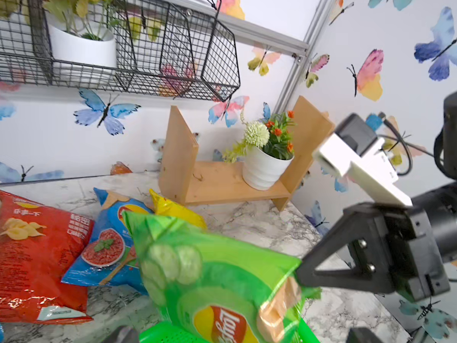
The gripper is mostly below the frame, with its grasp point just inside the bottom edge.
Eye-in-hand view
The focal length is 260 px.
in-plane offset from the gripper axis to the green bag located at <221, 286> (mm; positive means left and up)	[17, -77]
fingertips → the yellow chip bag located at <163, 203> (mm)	449
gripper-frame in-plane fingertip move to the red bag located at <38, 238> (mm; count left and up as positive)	[314, -150]
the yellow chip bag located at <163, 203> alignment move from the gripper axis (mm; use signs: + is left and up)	[157, -162]
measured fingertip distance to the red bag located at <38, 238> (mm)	435
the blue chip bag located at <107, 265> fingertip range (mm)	389
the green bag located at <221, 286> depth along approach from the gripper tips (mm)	99
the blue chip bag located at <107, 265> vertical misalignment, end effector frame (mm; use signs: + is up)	-196
